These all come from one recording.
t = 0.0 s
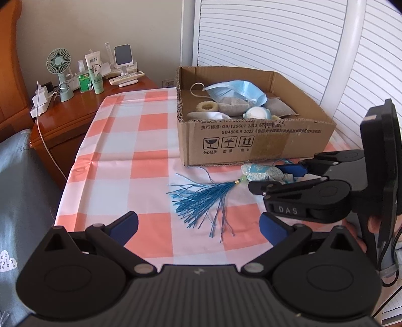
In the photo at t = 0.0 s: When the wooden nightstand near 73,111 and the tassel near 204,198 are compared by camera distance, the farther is the wooden nightstand.
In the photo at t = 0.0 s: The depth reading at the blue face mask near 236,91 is 35.8 centimetres.
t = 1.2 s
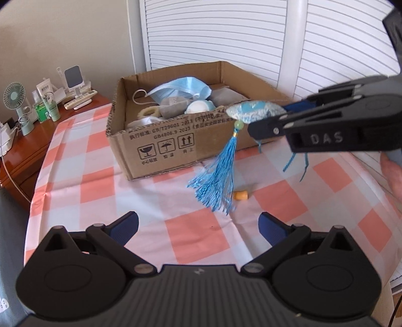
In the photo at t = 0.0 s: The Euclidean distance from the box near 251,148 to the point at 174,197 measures 12.4 centimetres.
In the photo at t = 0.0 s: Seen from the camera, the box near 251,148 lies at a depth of 25.5 centimetres.
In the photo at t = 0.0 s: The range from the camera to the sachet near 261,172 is 23.2 centimetres.
